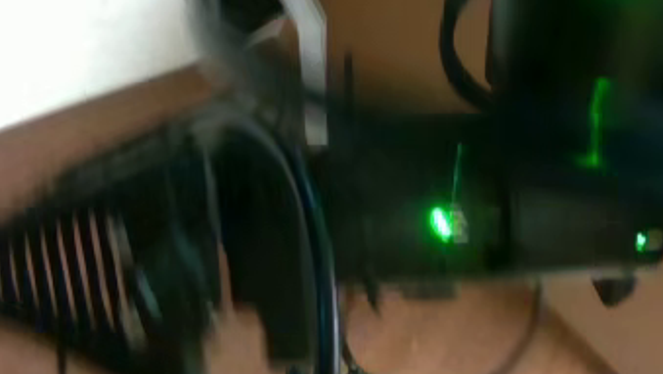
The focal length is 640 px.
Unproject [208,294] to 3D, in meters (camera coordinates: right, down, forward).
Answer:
(-0.029, 0.026, 0.151)

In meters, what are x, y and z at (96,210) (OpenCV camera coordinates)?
(-0.056, 0.006, 0.151)

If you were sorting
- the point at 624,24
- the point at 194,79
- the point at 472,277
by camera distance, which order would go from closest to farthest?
the point at 624,24
the point at 472,277
the point at 194,79

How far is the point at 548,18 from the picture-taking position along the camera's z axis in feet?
0.497

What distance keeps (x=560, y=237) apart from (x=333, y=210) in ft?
0.214

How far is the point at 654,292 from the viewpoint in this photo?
0.888 metres

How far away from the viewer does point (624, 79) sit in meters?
0.156

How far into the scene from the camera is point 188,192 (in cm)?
14.7

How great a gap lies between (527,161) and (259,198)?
2.93 inches

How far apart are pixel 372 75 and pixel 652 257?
32.70 inches

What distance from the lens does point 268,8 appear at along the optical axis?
0.573 feet

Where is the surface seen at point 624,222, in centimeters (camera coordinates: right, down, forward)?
(8.1, 1.0, 17.5)

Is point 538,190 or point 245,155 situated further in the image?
point 538,190

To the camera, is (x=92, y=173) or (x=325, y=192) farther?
(x=325, y=192)

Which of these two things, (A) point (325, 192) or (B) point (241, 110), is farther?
(A) point (325, 192)

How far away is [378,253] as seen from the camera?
186mm

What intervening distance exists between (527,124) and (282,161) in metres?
0.071

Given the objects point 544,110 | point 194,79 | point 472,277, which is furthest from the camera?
point 194,79

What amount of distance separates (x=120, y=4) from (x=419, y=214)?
0.580 meters

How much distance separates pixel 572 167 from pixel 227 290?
3.82 inches

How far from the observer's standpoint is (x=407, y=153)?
0.587ft

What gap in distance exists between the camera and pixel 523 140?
17.5cm

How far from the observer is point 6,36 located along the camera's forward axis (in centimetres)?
57.3
